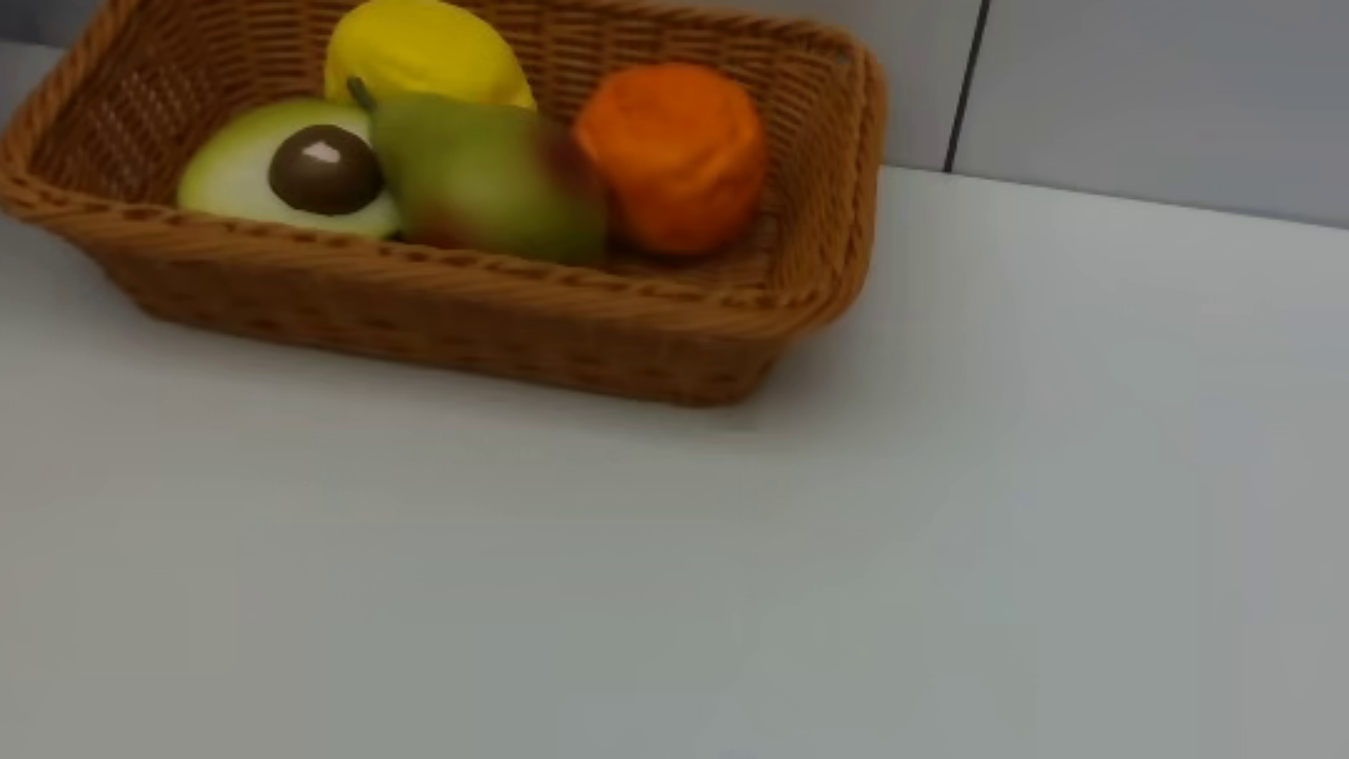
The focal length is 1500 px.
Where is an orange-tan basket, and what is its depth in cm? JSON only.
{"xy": [468, 323], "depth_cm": 51.5}
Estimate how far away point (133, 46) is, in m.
0.57
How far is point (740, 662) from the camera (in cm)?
47.4
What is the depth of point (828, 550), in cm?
51.1
